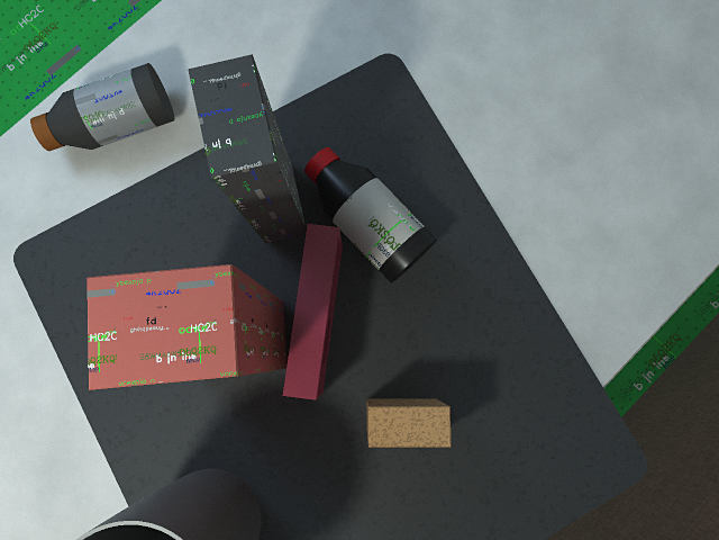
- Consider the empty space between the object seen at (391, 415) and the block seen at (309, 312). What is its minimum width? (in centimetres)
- 3.7 cm
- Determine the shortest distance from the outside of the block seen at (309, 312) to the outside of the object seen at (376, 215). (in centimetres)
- 0.6 cm
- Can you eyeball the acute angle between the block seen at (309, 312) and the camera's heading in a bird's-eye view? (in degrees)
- 7°
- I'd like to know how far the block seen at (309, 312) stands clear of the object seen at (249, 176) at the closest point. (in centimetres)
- 1.1 cm
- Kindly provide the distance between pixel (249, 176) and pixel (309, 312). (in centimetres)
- 12.5 cm
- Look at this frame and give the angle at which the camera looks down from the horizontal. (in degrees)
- 81°
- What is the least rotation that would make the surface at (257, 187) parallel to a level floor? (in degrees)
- 90°
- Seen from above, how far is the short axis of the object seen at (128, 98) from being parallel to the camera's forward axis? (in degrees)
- 21°
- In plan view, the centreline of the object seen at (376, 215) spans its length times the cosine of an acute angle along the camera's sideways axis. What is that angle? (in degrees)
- 47°
